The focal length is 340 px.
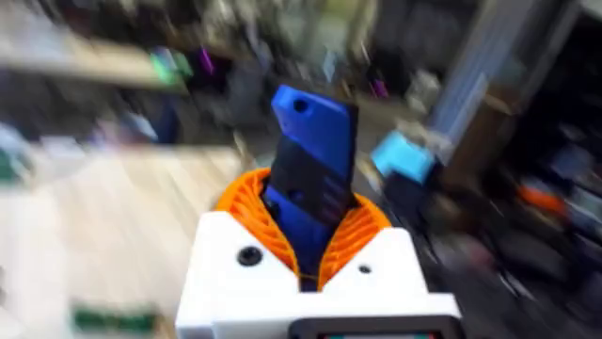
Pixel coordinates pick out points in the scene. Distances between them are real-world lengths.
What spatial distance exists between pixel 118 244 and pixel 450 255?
2626mm

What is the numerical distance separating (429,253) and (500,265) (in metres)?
0.470

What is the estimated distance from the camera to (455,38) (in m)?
4.167

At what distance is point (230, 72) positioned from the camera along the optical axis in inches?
124.19

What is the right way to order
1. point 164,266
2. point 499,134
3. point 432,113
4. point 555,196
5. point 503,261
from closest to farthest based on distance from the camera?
point 164,266 < point 503,261 < point 555,196 < point 499,134 < point 432,113

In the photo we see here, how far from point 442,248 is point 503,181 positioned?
111.6cm

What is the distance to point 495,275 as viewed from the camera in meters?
2.752

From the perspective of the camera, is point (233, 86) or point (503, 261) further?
point (233, 86)

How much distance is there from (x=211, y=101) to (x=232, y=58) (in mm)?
455

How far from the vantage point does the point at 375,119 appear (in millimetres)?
4323

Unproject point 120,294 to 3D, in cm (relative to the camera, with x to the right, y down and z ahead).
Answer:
(-24.4, 17.2, 45.6)

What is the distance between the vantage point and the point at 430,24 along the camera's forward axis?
4.301 m

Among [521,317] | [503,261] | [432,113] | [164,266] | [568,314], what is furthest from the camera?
[432,113]

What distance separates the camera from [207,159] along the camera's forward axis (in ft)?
3.132

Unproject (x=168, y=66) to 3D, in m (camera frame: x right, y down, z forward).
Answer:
(-0.680, -0.490, 1.717)

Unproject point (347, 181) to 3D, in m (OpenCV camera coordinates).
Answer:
(0.020, 0.008, 0.160)

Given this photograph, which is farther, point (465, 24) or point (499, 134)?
point (465, 24)

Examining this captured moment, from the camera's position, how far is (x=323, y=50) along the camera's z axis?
463.2 cm

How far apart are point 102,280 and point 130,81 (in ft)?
4.481

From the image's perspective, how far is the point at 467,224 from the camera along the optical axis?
9.100ft

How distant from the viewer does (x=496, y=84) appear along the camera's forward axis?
11.452ft

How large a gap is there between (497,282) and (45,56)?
3195mm

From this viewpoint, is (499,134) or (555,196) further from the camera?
(499,134)
